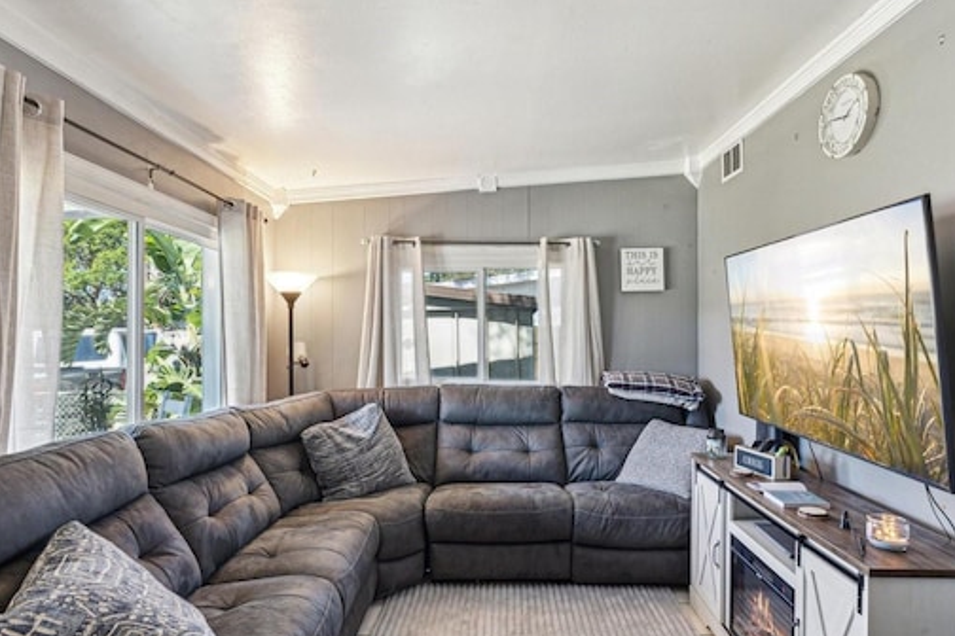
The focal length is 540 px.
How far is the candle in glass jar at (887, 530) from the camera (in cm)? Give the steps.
Endpoints: (865, 532), (910, 532)
Actual span ≈ 12.9 cm
Apparent span = 910 − 865 = 45 px
Depth = focal length × actual span ÷ apparent span = 540 × 12.9 ÷ 45 = 154.8 cm
